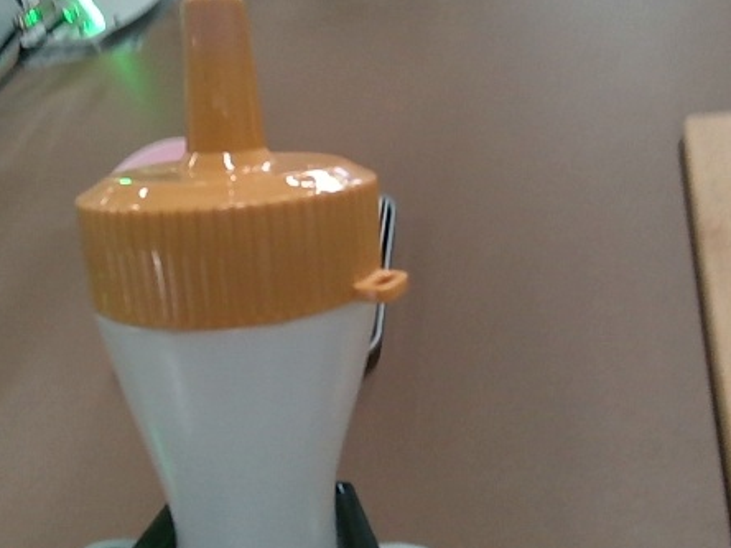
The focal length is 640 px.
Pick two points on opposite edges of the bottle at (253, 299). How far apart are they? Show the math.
Actual size ≈ 4.7 cm
Edges: (102, 331), (395, 270)
Size in pixels = √((395 − 102)² + (331 − 270)²) = 299 px
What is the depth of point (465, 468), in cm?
35.7
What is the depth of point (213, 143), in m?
0.103
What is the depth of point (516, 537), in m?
0.327
